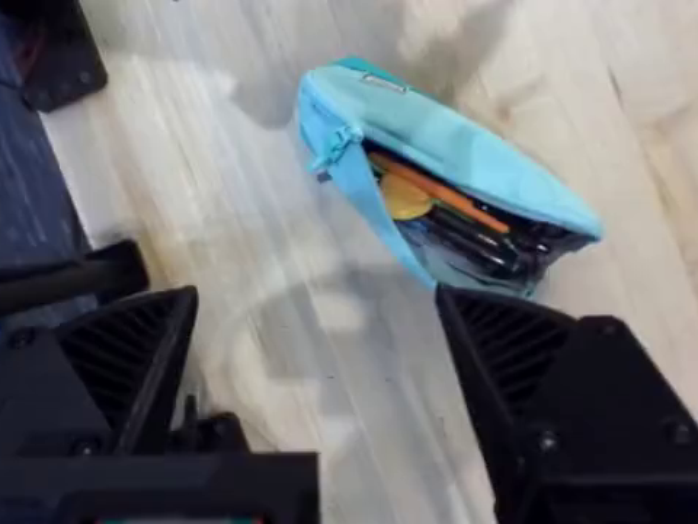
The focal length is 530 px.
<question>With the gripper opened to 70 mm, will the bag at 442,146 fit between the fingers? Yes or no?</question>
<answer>No</answer>
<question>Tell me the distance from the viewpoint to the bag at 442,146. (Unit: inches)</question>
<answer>Roughly 13.9 in from the viewpoint.</answer>
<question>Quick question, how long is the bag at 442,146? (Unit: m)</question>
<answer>Maybe 0.221 m.</answer>
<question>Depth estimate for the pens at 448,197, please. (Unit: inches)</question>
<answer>About 15.0 in.</answer>
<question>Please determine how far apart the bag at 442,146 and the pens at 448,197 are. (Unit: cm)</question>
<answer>My estimate is 4.3 cm.</answer>
